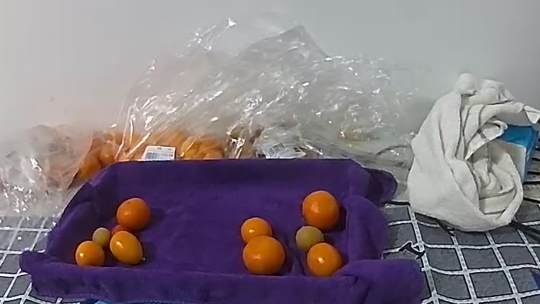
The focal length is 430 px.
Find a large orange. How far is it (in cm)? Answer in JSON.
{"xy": [263, 255], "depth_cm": 39.6}
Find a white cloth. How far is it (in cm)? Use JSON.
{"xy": [467, 177], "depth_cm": 43.5}
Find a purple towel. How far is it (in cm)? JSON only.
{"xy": [201, 202], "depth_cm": 50.9}
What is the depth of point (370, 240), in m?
0.414
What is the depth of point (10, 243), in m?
0.441
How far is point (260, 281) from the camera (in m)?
0.361
